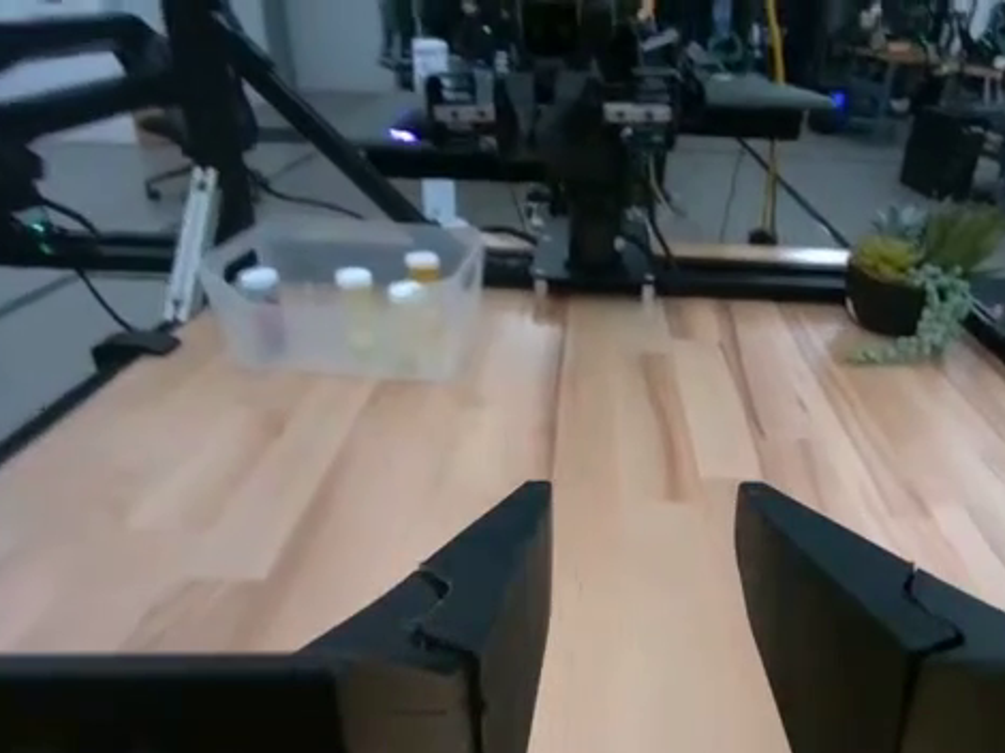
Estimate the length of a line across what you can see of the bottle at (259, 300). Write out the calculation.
Real size ~ 7.0 cm
Opposite edges: (256, 268), (266, 357)
Apparent size = sqrt((266 - 256)**2 + (357 - 268)**2) = 90 px
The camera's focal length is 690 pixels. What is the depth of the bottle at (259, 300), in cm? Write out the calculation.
Distance = focal length * real size / apparent size = 690 * 7.0 / 90 = 53.7 cm
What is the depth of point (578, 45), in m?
0.490
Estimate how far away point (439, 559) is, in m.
0.076
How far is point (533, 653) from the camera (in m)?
0.086
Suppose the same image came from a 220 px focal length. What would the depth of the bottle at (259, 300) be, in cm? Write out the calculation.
Distance = focal length * real size / apparent size = 220 * 7.0 / 90 = 17.1 cm
